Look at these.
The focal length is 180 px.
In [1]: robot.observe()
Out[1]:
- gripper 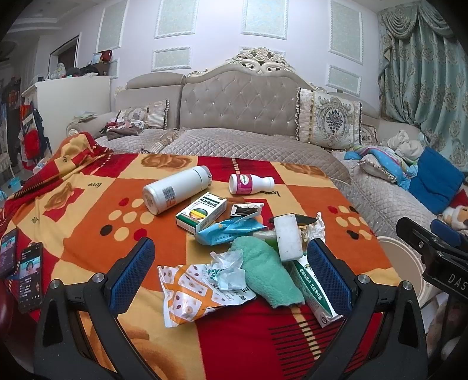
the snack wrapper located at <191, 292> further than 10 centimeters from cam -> yes
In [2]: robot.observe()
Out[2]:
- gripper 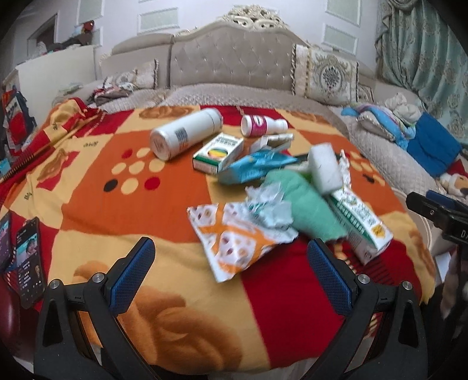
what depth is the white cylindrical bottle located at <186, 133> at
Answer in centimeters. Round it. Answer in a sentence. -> The z-distance from the camera to the white cylindrical bottle located at <186, 133> is 31 centimeters.
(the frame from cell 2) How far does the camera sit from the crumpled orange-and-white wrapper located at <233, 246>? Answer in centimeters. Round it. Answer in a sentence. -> The distance between the lens and the crumpled orange-and-white wrapper located at <233, 246> is 14 centimeters.
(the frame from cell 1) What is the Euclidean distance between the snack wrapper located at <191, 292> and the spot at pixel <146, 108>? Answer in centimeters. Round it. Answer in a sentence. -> Measured in 3D, the distance from the snack wrapper located at <191, 292> to the spot at pixel <146, 108> is 181 centimeters.
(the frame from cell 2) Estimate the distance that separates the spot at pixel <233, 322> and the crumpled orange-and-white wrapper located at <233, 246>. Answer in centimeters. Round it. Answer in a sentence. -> The spot at pixel <233, 322> and the crumpled orange-and-white wrapper located at <233, 246> are 8 centimeters apart.
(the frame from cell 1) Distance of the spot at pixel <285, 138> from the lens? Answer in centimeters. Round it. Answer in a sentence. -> The estimated depth of the spot at pixel <285, 138> from the camera is 148 centimeters.
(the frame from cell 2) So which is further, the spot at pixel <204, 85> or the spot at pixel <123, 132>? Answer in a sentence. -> Of the spot at pixel <204, 85> and the spot at pixel <123, 132>, the one with the larger depth is the spot at pixel <204, 85>.
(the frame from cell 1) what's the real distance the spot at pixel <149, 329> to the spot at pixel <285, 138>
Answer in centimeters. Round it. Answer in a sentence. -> The spot at pixel <149, 329> and the spot at pixel <285, 138> sit about 155 centimeters from each other.
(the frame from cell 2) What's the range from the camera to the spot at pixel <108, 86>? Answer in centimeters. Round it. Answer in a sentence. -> The spot at pixel <108, 86> appears at a camera distance of 114 centimeters.
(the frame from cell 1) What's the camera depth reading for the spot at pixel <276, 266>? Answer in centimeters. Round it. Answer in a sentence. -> From where the picture was taken, the spot at pixel <276, 266> is about 22 centimeters away.
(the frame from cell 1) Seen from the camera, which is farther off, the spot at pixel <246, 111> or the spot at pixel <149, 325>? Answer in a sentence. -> Comparing the spot at pixel <149, 325> and the spot at pixel <246, 111>, the more distant object is the spot at pixel <246, 111>.
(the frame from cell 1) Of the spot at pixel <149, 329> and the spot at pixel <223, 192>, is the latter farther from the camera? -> yes
